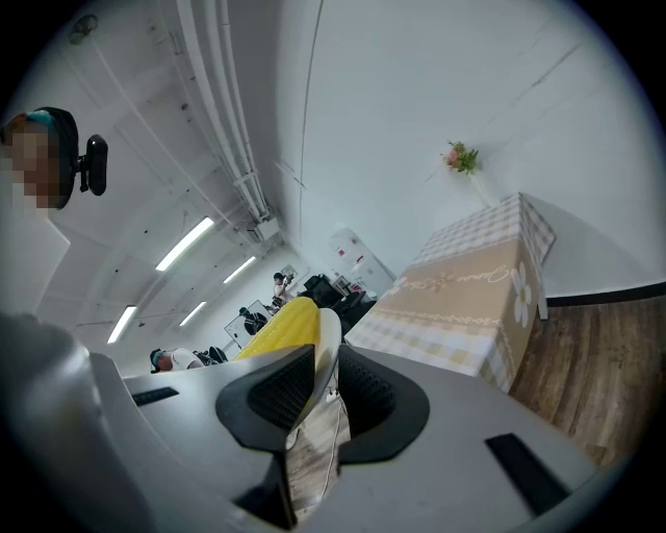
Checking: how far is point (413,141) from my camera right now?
635 millimeters

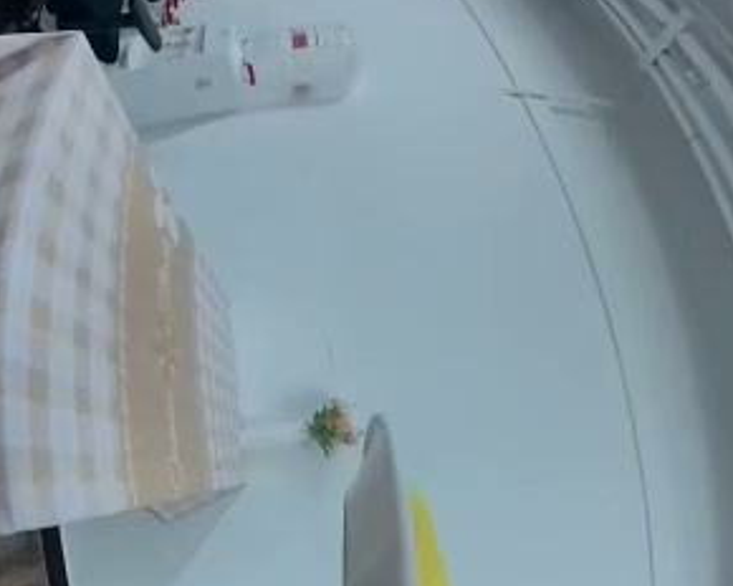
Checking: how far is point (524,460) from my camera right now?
1083 millimeters

